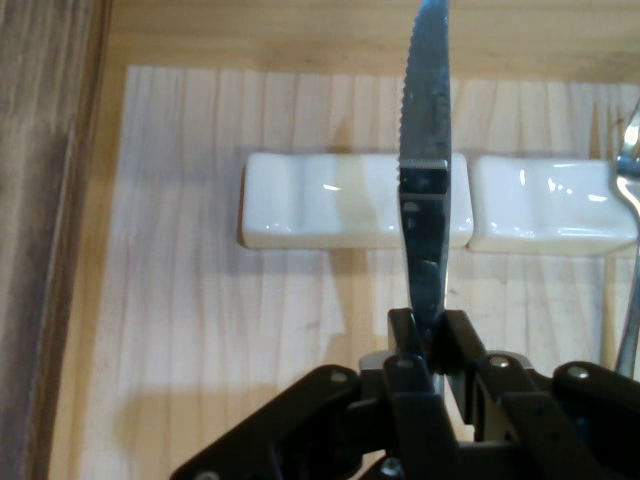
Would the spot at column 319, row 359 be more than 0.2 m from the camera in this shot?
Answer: Yes.
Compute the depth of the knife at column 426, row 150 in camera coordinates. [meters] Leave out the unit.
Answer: 0.155
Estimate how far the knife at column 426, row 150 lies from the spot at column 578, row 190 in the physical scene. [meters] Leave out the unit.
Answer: 0.153
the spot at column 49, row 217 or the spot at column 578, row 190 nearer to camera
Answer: spot at column 49, row 217
